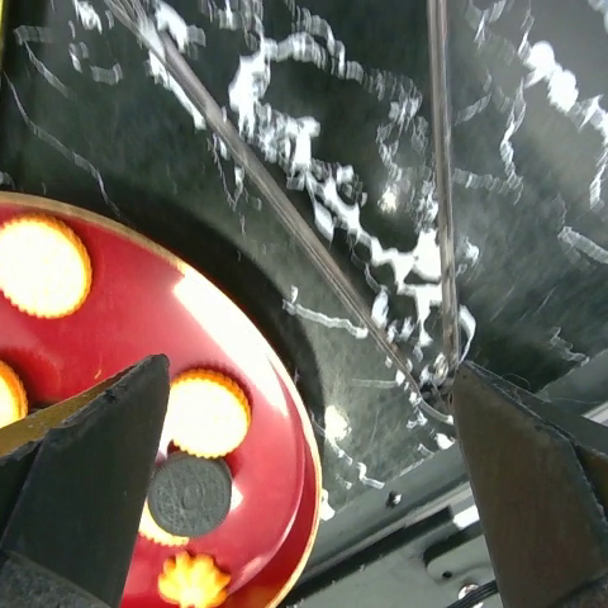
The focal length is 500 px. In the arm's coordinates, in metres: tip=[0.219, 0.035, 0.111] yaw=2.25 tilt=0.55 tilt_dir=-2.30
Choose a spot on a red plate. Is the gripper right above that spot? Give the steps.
Red plate: pixel (150, 304)
Where the gripper would land: (328, 282)
Gap right in the picture ≈ -0.091 m
Gap up in the picture ≈ -0.013 m
Picture right, in the arm's axes = (cos(yaw), sin(yaw)) = (cos(2.25), sin(2.25)) = (-0.628, 0.778)
Picture up, in the arm's axes = (-sin(yaw), cos(yaw)) = (-0.778, -0.628)
Move = gap right × picture right + gap up × picture up = -0.091 × (-0.628, 0.778) + (-0.013) × (-0.778, -0.628) = (0.067, -0.063) m
New position = tip + move = (0.219, 0.035) + (0.067, -0.063) = (0.286, -0.028) m
Length of the move = √(0.067² + (-0.063)²) = 0.092 m
Lined up (within 0.02 m)? 0.092 ≥ 0.02, so no
